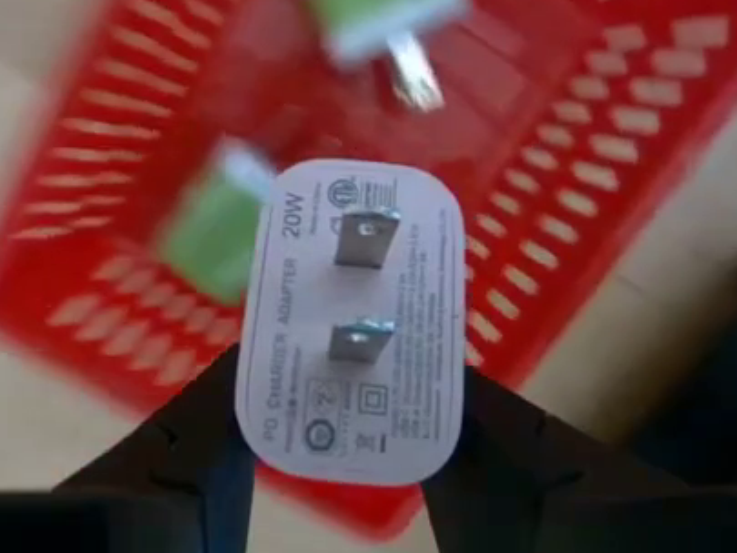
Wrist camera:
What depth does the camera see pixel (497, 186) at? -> 175 millimeters
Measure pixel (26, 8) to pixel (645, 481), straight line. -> 177 millimeters
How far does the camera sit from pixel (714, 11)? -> 131 millimeters
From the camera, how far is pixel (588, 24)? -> 167 millimeters
